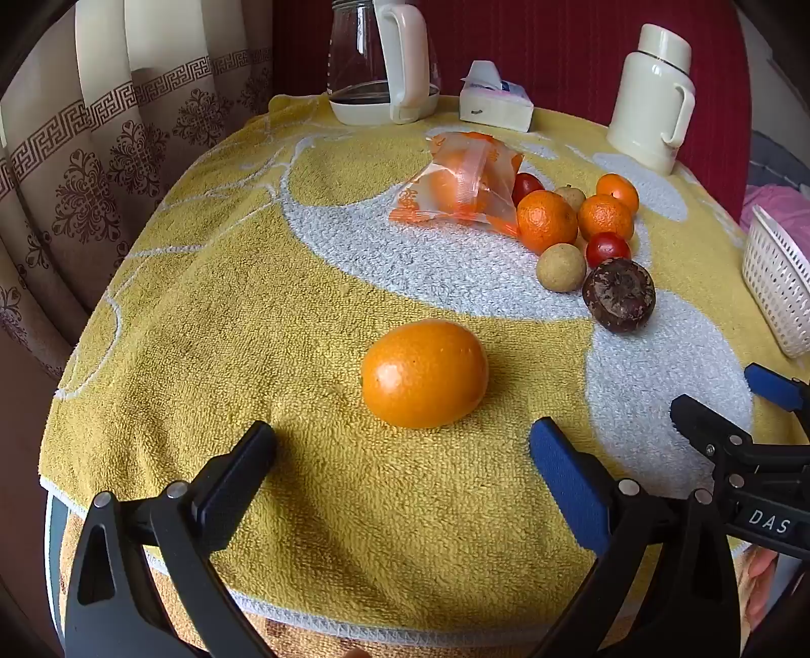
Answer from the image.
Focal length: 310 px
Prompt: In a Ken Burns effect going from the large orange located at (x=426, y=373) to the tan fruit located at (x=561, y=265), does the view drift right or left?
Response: right

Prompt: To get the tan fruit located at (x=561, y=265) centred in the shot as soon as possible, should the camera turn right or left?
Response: right

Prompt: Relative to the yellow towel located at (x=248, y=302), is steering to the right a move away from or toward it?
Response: away from

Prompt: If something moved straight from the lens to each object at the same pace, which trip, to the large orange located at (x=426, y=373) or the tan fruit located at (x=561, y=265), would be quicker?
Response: the large orange

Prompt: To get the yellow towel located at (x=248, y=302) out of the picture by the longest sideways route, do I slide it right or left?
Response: right

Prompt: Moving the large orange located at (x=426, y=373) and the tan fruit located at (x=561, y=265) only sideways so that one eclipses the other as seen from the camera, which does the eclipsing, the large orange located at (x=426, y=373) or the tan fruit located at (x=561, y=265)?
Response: the large orange

